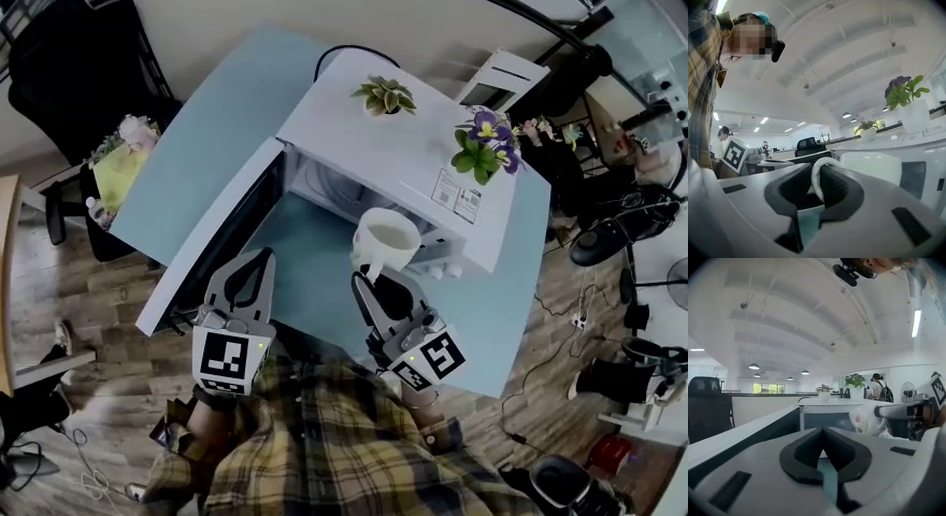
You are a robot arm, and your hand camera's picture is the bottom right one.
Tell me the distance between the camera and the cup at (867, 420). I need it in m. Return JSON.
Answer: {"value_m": 0.16}
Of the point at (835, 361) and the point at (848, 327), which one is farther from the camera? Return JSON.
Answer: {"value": "point at (835, 361)"}
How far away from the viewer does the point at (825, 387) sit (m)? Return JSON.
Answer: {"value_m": 0.37}
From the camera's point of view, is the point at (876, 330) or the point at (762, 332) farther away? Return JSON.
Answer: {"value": "point at (762, 332)"}
